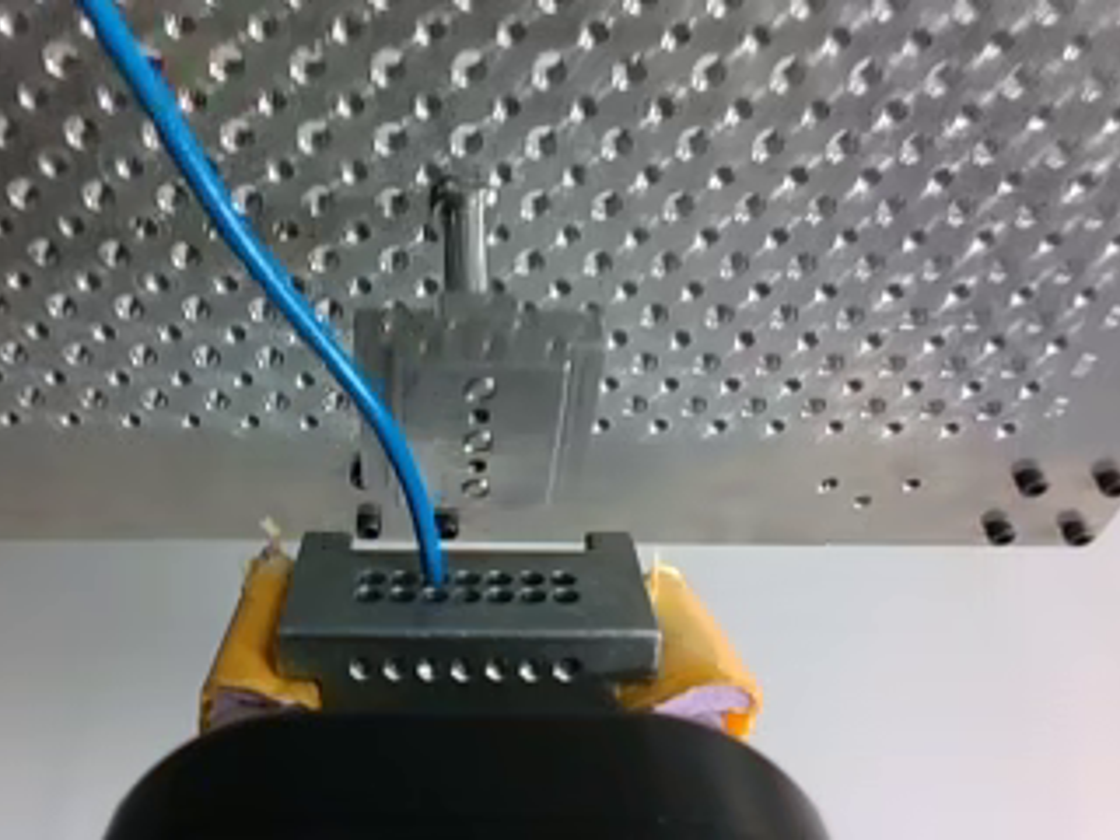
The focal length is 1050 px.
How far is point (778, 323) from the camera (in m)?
0.33
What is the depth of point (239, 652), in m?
0.12
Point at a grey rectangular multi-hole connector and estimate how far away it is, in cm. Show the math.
Location: (537, 617)
Edge pixels: (281, 617), (652, 617)
Span in pixels = 652 - 281 = 371 px
True span: about 4.1 cm
Depth = focal length * true span / span in pixels = 1050 * 4.1 / 371 = 11.6 cm
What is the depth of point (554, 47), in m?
0.26
